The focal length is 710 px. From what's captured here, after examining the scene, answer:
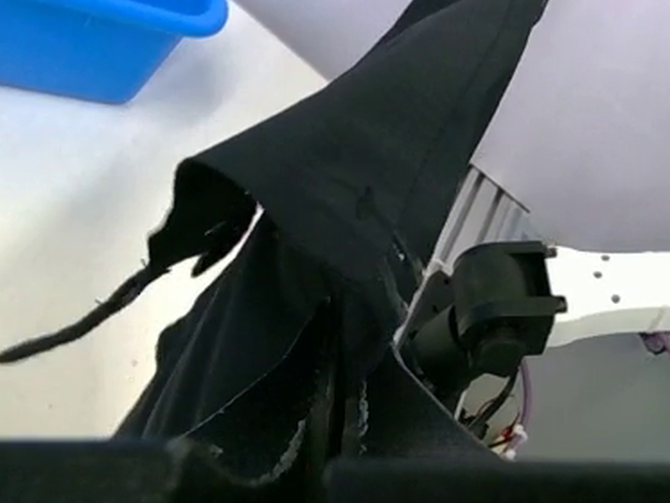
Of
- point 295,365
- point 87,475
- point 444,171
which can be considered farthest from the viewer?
point 444,171

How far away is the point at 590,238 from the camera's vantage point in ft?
2.683

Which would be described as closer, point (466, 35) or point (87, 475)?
point (87, 475)

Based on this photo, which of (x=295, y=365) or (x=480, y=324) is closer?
(x=295, y=365)

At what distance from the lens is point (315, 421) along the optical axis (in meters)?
0.086

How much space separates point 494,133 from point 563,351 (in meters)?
0.253

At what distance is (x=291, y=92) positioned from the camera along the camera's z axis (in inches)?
28.50

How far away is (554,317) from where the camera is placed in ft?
1.595

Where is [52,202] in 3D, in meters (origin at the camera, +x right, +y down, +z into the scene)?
(-0.202, -0.036, 0.519)

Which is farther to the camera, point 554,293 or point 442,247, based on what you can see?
point 442,247

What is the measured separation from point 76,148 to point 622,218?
57.8 cm

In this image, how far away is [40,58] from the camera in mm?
516

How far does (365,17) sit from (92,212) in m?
0.387

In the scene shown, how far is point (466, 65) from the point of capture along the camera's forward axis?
0.157 meters

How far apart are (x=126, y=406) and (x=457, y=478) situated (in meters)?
0.467

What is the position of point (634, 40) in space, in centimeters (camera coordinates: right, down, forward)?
(29.2, -20.6, 65.9)

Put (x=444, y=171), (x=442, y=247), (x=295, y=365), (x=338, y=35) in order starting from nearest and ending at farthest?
(x=295, y=365)
(x=444, y=171)
(x=442, y=247)
(x=338, y=35)

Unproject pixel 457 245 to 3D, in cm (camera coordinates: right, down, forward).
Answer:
(12.9, -0.7, 73.2)

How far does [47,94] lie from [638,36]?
1.755ft

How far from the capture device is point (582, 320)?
0.492m

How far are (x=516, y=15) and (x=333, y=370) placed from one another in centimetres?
11.2

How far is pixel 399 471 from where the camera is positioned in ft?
0.109

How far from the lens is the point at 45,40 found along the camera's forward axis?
1.634 feet
